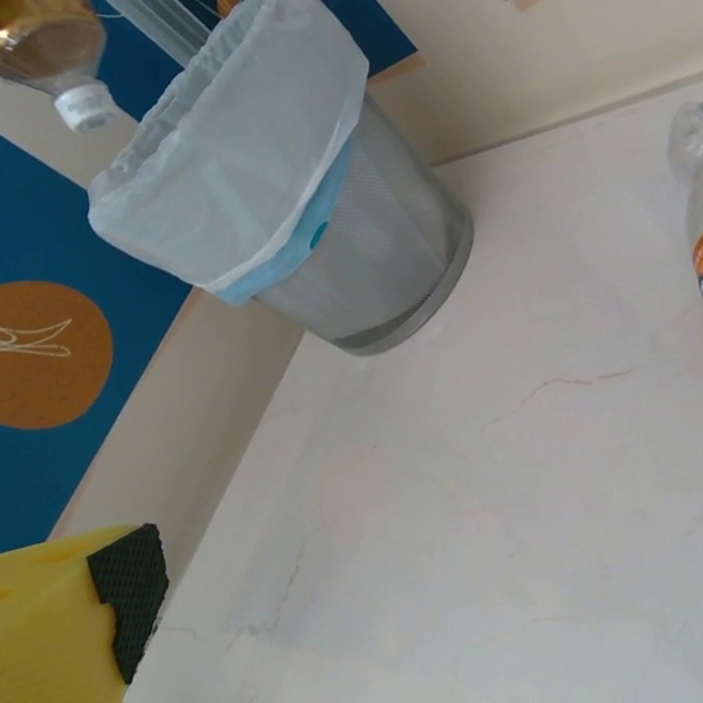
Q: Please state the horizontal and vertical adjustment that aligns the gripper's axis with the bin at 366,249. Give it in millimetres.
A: It's 67 millimetres to the left and 77 millimetres down.
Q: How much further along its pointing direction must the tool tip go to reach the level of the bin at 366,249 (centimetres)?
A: 42.7 centimetres or so.
